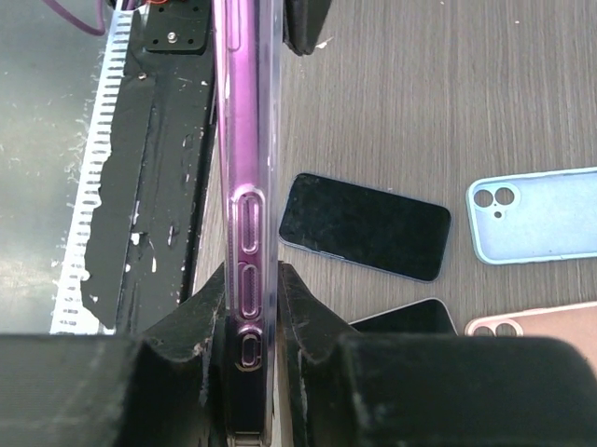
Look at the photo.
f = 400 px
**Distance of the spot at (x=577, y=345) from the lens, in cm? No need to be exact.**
34

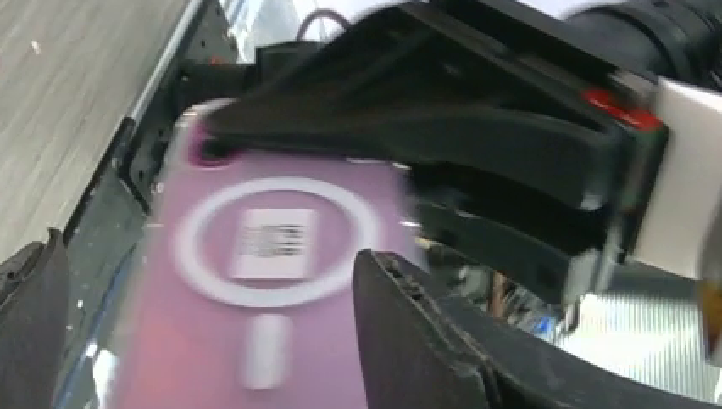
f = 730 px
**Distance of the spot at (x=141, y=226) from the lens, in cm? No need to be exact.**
53

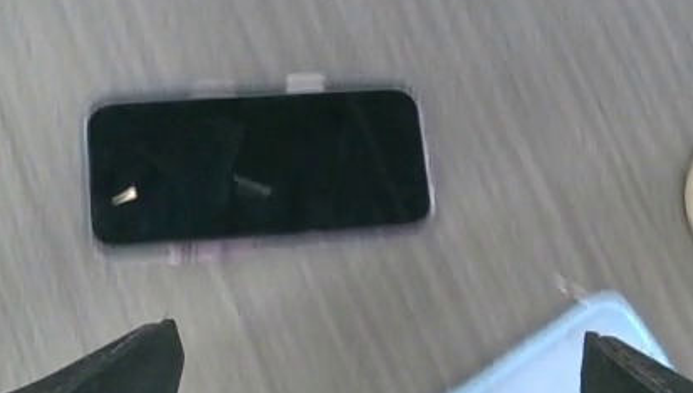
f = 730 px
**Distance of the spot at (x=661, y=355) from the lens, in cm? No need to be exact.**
32

